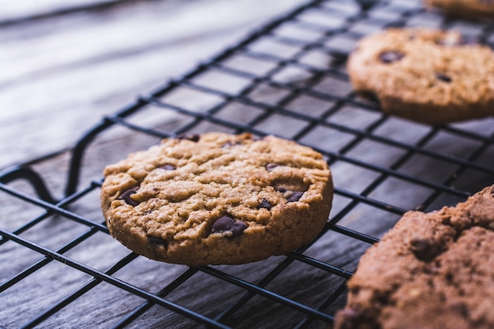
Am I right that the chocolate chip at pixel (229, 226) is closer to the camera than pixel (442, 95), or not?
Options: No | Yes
Yes
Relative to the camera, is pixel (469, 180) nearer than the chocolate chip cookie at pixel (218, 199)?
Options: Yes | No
No
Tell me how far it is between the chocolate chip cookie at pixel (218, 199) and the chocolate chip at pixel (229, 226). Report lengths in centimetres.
1.2 centimetres
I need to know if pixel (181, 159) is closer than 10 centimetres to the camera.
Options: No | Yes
No
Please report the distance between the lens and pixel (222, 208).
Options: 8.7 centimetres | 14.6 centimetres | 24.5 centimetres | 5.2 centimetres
24.5 centimetres
